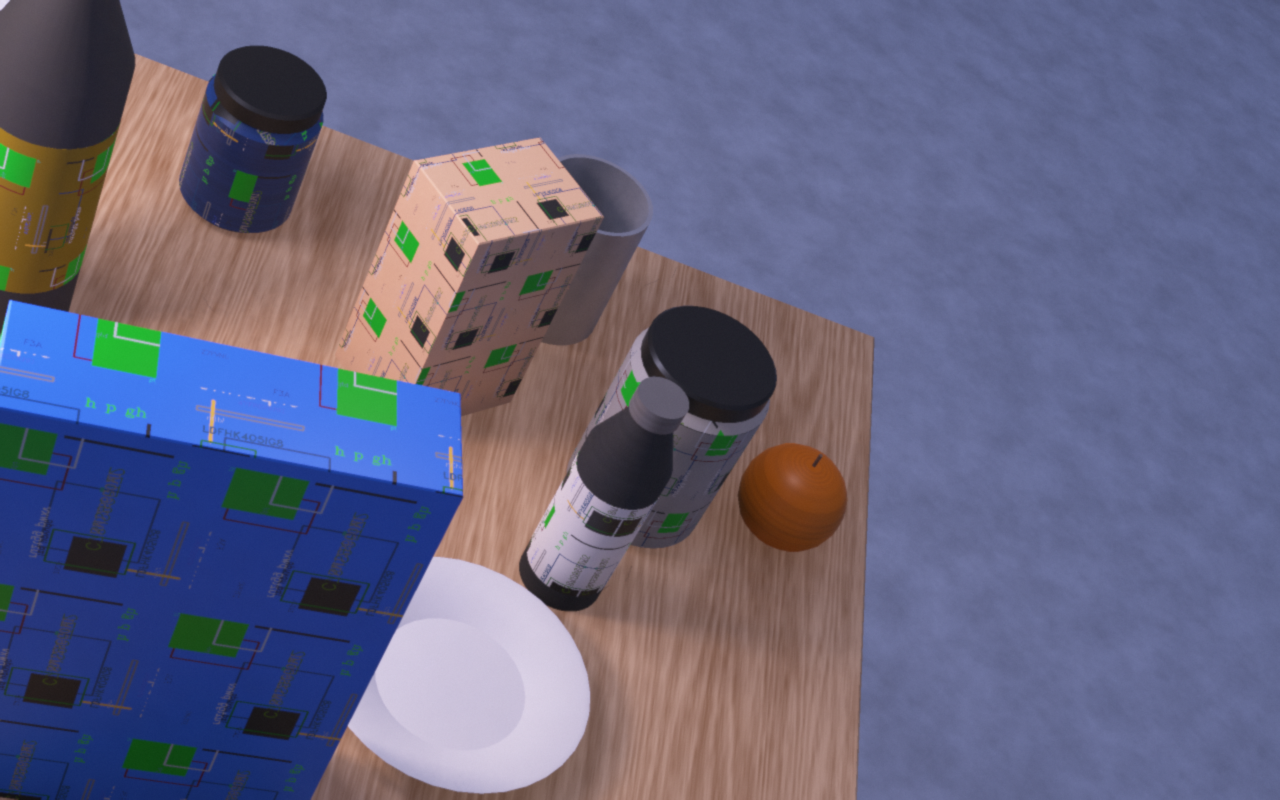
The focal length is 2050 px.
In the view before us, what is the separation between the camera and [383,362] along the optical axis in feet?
4.00

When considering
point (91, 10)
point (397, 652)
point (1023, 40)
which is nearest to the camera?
point (91, 10)

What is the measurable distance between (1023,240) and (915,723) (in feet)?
2.94

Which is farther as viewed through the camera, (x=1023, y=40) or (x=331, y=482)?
(x=1023, y=40)

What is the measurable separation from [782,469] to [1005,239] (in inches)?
61.92

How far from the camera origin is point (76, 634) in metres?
0.89

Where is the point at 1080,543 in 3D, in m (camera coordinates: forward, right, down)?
(2.392, 0.514, 0.167)

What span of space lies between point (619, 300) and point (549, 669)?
335 millimetres

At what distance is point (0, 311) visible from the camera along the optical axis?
115.1cm

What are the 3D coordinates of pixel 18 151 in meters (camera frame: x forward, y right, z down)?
(1.070, -0.324, -0.130)

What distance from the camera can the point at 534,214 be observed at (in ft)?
3.80

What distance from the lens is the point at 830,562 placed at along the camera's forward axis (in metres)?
1.30

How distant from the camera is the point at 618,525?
1.14 m

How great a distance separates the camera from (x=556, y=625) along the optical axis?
1.16m

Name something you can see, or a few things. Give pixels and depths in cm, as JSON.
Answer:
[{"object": "box", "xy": [471, 272], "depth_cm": 114.1}, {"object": "plate", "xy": [475, 685], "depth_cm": 112.7}]

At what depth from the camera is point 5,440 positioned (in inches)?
31.39

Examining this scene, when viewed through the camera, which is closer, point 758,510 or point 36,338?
point 36,338

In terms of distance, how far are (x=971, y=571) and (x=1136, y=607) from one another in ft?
0.71
